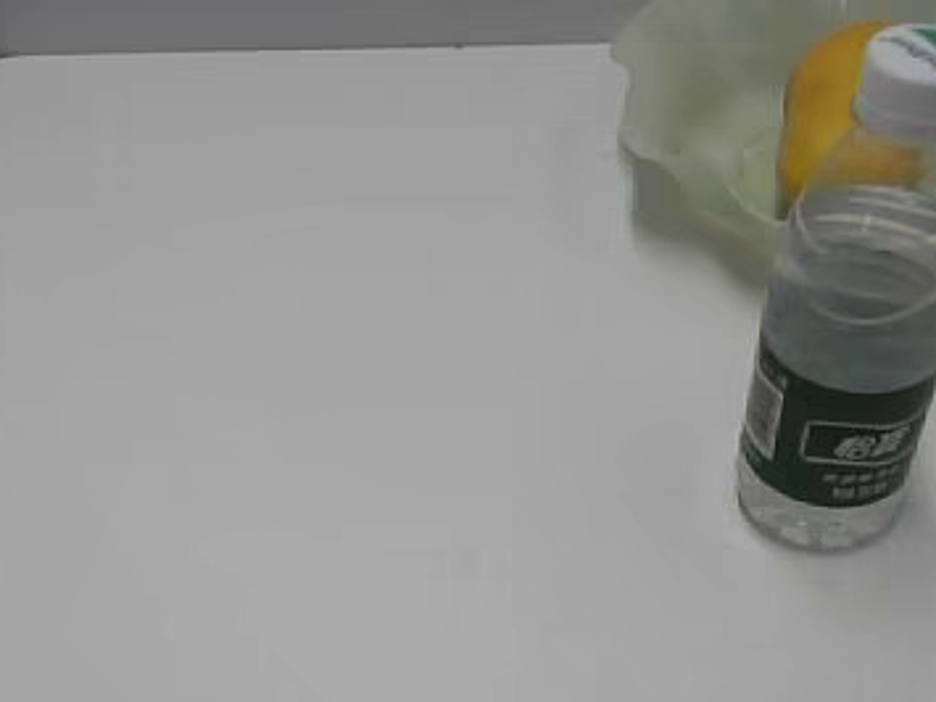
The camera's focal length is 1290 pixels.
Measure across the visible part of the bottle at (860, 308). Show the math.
Physical span ≈ 16.9 cm
Endpoints: (801, 548), (931, 28)
Apparent span = √((931 − 801)² + (548 − 28)²) = 536 px
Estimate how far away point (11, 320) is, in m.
0.54
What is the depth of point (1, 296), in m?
0.55
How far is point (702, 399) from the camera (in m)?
0.50
